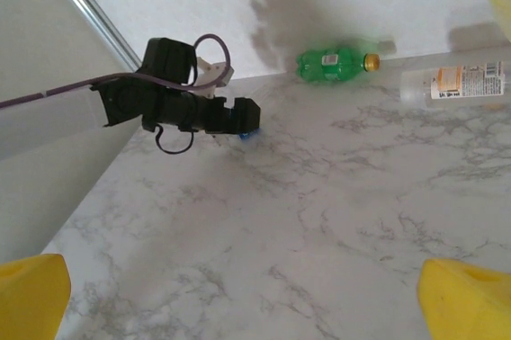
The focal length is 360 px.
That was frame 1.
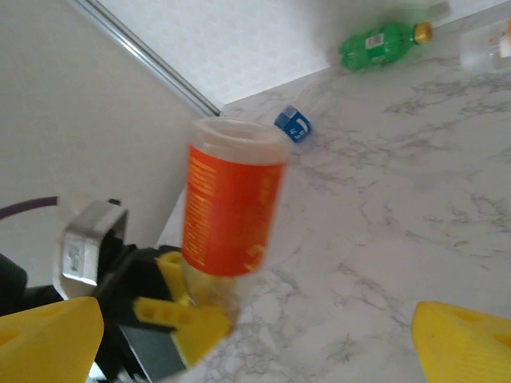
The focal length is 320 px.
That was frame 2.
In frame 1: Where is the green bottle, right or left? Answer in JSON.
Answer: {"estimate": "right"}
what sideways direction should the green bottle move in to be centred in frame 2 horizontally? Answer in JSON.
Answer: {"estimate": "left"}
